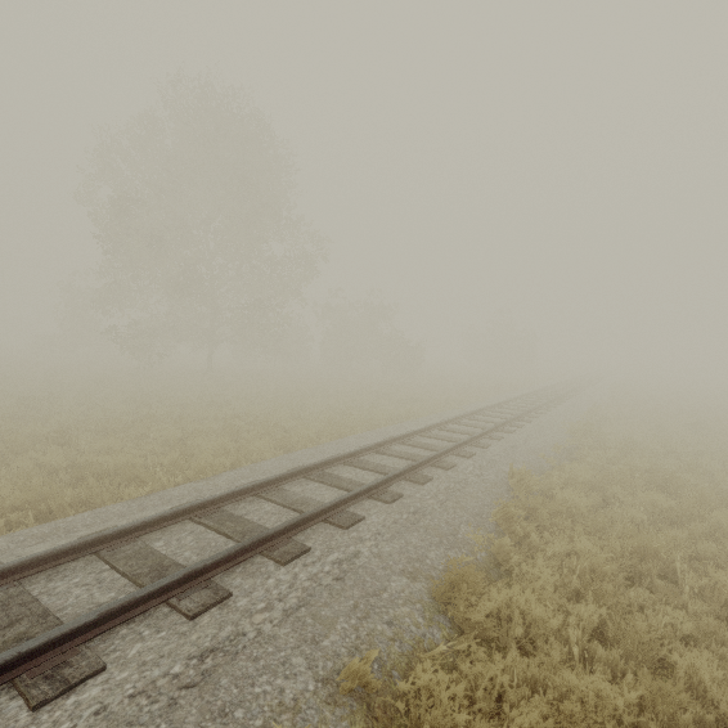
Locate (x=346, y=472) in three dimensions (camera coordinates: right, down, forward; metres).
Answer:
(-0.35, 2.31, 8.55)

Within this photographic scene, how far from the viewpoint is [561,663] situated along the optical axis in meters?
3.88

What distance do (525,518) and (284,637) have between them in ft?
17.5

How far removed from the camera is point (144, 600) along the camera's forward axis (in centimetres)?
407

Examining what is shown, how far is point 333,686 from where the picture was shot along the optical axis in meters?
3.51

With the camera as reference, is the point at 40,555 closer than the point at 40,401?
Yes

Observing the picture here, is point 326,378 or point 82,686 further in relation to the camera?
point 326,378

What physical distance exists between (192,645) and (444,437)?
8.96 m

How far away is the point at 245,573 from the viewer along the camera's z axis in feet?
15.8

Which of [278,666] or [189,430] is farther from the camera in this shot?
[189,430]

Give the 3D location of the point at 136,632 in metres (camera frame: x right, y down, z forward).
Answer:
(-2.11, 2.51, 3.81)

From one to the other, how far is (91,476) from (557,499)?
933 centimetres

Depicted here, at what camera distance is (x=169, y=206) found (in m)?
23.5

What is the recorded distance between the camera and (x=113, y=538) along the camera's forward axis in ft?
17.4

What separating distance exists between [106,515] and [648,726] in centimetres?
731

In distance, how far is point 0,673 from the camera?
3.20 metres

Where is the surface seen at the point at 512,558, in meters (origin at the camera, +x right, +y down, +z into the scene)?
(2.20, 2.90, 5.86)

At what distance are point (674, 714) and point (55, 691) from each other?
519 centimetres

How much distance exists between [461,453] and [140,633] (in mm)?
7843

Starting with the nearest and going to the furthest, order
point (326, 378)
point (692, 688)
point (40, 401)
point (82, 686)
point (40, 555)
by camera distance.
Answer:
point (82, 686) → point (692, 688) → point (40, 555) → point (40, 401) → point (326, 378)

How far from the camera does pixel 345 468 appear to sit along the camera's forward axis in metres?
8.81

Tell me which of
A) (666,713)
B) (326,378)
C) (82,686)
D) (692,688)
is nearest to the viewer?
(82,686)
